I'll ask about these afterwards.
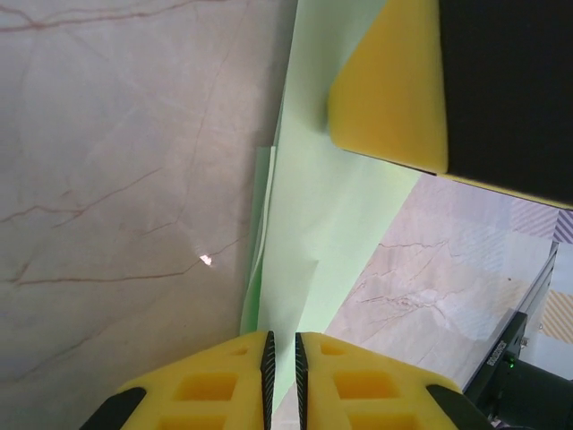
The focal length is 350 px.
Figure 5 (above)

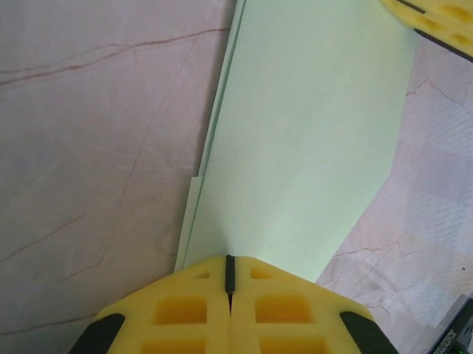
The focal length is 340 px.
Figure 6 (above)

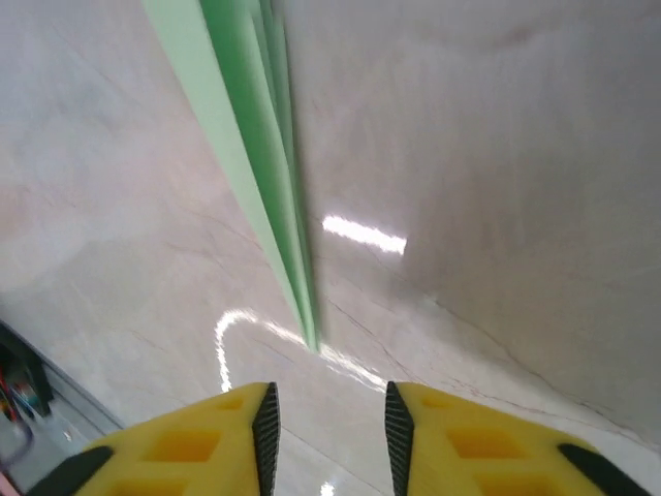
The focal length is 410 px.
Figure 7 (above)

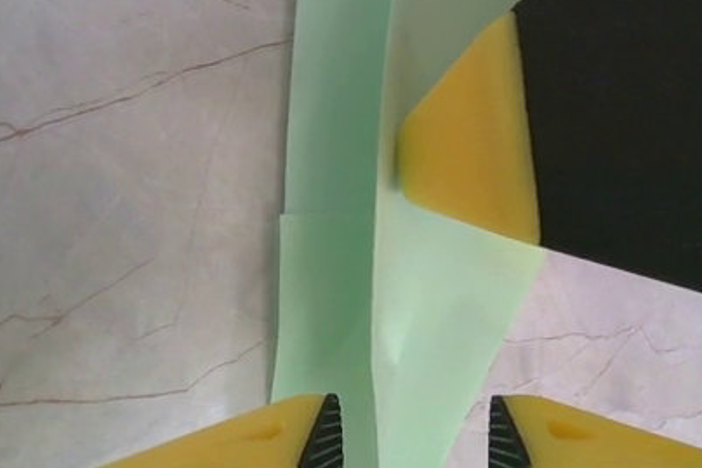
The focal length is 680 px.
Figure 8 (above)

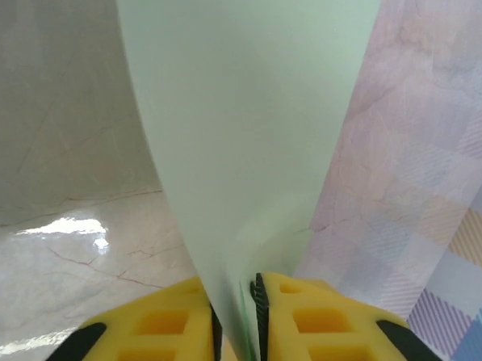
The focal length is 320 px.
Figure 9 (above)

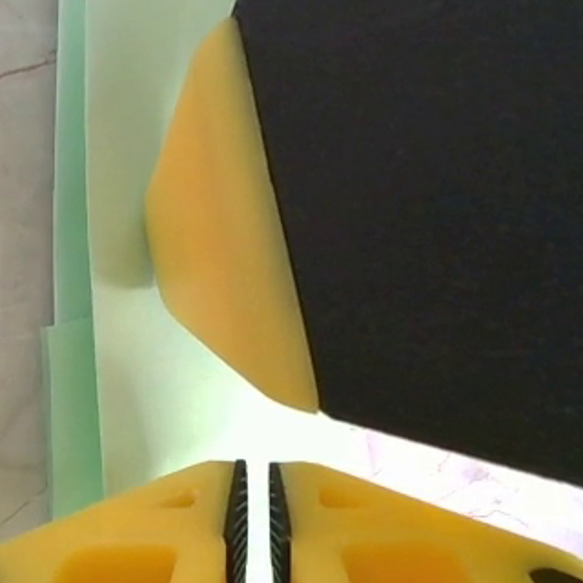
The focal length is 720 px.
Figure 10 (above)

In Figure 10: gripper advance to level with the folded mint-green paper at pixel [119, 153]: 3 cm
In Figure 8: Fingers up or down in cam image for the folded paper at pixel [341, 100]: up
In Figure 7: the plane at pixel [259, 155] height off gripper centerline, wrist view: up 5 cm
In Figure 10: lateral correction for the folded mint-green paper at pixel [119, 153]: left 2 cm
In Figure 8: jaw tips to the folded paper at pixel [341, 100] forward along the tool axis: 7 cm
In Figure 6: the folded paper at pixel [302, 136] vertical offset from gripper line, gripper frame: up 3 cm
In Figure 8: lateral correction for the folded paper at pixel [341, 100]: left
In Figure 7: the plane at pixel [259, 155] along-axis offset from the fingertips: 4 cm
